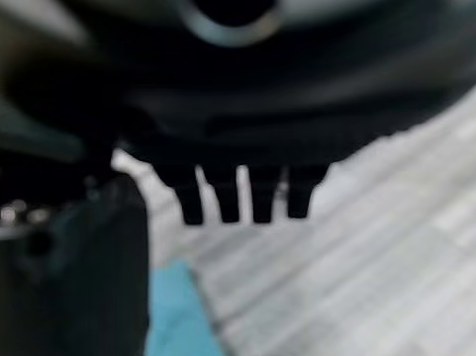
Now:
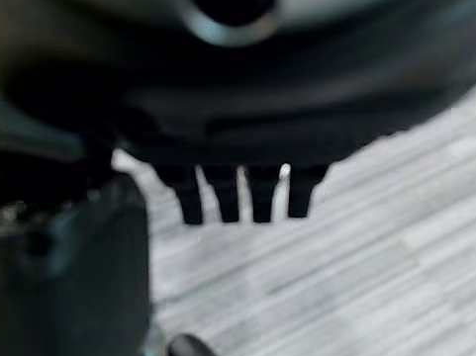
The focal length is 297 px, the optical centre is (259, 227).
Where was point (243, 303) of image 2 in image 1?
[298, 311]
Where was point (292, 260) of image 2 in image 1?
[335, 263]
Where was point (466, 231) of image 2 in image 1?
out of view
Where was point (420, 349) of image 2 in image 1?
out of view
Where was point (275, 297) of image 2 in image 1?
[327, 300]
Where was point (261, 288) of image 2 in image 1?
[312, 294]
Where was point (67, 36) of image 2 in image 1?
on the gripper
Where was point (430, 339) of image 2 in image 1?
out of view
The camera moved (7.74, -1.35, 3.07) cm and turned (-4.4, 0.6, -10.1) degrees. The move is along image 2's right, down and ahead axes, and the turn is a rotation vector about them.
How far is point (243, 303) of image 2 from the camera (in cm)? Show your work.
In image 1: (298, 311)
Lens distortion: small
Corrected for the turn = (298, 311) rotated by (4.4, -0.6, 10.1) degrees = (281, 292)
Disparity in x = 281 - 243 = 38 px
Pixels from centre = 281 - 259 = 22 px
Depth = (focal length × move right - pixels from centre × move ahead) / disparity = (297 × 7.74 - 22 × 3.07) / 38 = (2298.78 - 67.54) / 38 = 2231.24 / 38 = 58.7 cm
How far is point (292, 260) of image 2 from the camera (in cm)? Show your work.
In image 1: (335, 263)
Lens distortion: small
Corrected for the turn = (335, 263) rotated by (4.4, -0.6, 10.1) degrees = (326, 252)
Disparity in x = 326 - 292 = 34 px
Pixels from centre = 326 - 259 = 67 px
Depth = (focal length × move right - pixels from centre × move ahead) / disparity = (297 × 7.74 - 67 × 3.07) / 34 = (2298.78 - 205.69) / 34 = 2093.09 / 34 = 61.6 cm
